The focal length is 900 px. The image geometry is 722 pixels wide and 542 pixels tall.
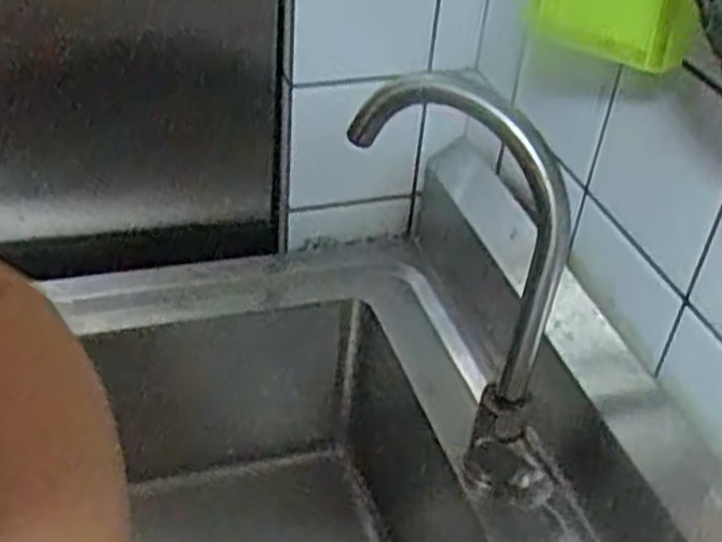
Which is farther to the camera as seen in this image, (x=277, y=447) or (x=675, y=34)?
(x=277, y=447)

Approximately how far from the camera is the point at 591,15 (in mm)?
726

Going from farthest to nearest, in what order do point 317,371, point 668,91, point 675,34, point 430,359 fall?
point 317,371 → point 430,359 → point 668,91 → point 675,34

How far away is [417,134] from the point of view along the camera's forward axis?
2.985 feet

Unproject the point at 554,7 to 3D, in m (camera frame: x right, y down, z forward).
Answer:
(0.162, -0.221, 0.762)

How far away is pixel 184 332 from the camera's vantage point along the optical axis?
1.034m

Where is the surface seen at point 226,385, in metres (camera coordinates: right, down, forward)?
(-0.158, 0.135, 1.052)

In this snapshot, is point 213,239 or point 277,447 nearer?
point 213,239

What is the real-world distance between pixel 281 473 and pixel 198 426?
12.1 centimetres

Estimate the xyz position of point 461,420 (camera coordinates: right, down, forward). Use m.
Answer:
(0.088, 0.131, 0.790)

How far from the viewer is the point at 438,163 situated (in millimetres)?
918

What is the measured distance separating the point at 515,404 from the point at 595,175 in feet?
0.993

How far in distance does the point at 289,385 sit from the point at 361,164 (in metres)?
0.259

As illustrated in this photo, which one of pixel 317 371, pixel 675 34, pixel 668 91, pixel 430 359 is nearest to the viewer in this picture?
pixel 675 34

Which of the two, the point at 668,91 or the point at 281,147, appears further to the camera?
the point at 281,147

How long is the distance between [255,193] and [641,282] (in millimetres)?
421

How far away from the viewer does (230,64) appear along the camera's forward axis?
899 millimetres

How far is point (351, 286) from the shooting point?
3.114 ft

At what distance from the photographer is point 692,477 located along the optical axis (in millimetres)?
663

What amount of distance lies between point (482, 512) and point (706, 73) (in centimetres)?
39.1

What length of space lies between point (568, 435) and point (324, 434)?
1.185 ft

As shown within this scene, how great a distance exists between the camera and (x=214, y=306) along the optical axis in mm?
875

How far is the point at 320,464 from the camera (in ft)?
3.447
